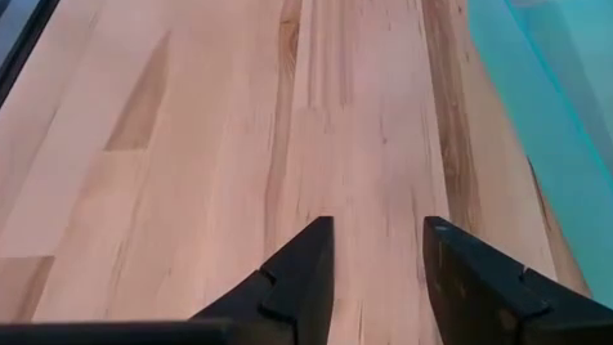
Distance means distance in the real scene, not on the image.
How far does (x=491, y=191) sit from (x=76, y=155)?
0.26 m

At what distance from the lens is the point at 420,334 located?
0.18 metres

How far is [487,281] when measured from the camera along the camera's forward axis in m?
0.07

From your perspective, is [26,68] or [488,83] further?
[26,68]

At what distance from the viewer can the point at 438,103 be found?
0.24 m

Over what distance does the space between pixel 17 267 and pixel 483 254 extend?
266mm

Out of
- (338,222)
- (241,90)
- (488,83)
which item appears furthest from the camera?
(241,90)

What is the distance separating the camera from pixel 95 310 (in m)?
0.23

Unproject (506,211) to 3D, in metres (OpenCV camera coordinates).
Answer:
(0.100, 0.020, 0.200)

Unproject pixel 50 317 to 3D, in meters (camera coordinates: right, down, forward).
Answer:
(-0.133, 0.076, 0.232)

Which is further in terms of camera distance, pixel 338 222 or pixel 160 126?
pixel 160 126

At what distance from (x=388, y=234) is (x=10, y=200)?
0.24 metres

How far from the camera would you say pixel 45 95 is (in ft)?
1.06

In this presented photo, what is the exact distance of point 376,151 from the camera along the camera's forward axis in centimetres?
23.5

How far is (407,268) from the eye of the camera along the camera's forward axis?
0.652 ft

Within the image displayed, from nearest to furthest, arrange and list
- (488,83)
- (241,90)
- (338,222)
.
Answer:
1. (338,222)
2. (488,83)
3. (241,90)

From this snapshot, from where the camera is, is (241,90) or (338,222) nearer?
(338,222)

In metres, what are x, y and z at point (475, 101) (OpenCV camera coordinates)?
(0.099, -0.042, 0.235)

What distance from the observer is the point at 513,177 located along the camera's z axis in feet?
0.68

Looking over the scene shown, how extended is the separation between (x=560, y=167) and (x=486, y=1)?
0.332 ft

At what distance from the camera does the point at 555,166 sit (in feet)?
0.59

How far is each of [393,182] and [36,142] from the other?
245 mm

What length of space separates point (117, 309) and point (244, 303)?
0.621ft
